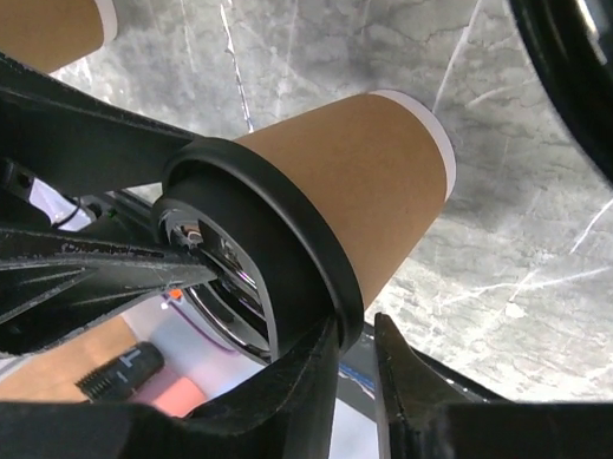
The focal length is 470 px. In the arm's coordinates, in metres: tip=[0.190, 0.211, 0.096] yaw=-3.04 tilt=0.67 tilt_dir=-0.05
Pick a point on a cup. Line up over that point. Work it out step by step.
Cup: at (46, 27)
Spot straight below the gripper: (375, 305)
Gap right in the picture ≈ -0.255 m
Gap up in the picture ≈ 0.033 m
Picture right, in the arm's axes = (cos(yaw), sin(yaw)) = (cos(-3.04), sin(-3.04)) = (-0.995, -0.101)
Picture up, in the arm's axes = (-sin(yaw), cos(yaw)) = (0.101, -0.995)
Move = gap right * picture right + gap up * picture up = -0.255 * (-0.995, -0.101) + 0.033 * (0.101, -0.995) = (0.257, -0.007) m
Target = tip + move = (0.190, 0.211) + (0.257, -0.007) = (0.447, 0.204) m
Length of the move = sqrt(0.257^2 + (-0.007)^2) = 0.257 m
Lined up already (within 0.02 m)? 0.257 >= 0.02, so no
